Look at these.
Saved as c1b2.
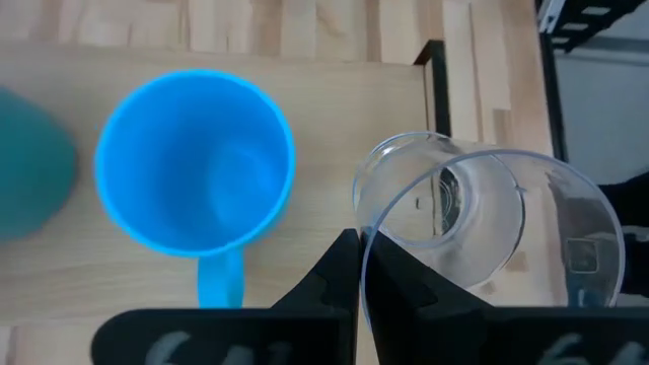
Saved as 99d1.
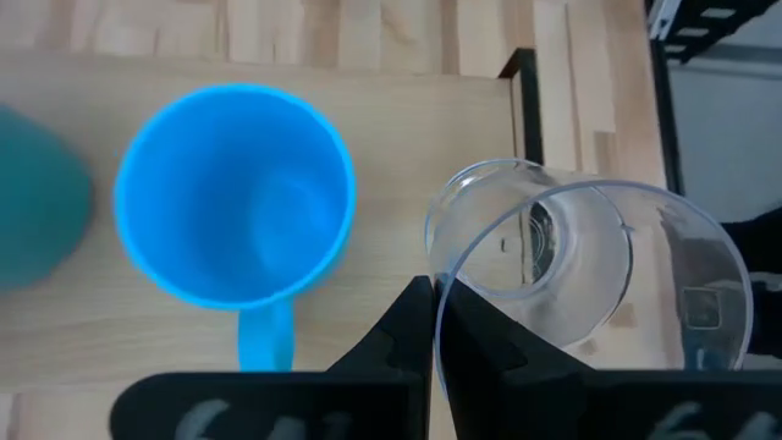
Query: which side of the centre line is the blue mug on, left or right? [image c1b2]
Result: Left.
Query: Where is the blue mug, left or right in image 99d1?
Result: Left.
